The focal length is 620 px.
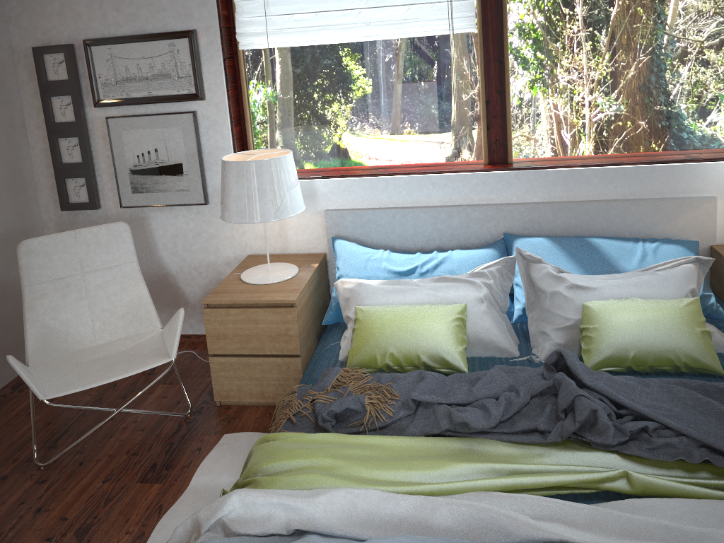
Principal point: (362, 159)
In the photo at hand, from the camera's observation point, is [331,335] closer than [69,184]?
Yes

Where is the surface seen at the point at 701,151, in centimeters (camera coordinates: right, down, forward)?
(165, -4, 300)

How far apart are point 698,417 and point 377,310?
118 centimetres

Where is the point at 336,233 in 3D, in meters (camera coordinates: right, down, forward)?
(-0.13, 0.38, 3.19)

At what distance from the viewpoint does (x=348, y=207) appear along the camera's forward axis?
3195 mm

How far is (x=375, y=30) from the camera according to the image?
10.2 feet

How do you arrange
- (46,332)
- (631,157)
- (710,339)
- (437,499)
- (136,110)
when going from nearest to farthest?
(437,499), (710,339), (46,332), (631,157), (136,110)

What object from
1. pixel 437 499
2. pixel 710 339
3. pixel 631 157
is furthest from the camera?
pixel 631 157

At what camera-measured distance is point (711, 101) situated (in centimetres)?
295

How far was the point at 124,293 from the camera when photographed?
3012 millimetres

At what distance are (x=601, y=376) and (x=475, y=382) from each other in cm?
41

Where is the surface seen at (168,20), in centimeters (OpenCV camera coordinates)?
(-99, -72, 316)

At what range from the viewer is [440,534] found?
1.54 m

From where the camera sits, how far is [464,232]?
308 centimetres

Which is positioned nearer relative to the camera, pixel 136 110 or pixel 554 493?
pixel 554 493

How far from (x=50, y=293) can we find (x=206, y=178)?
91cm

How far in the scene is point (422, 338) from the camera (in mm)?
2365

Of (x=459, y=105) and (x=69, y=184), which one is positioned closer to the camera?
(x=459, y=105)

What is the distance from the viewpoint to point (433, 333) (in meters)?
2.38

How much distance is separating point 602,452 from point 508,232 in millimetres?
1391

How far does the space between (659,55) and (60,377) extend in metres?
3.05

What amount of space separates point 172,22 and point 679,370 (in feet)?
8.98

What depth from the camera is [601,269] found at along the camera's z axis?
276cm
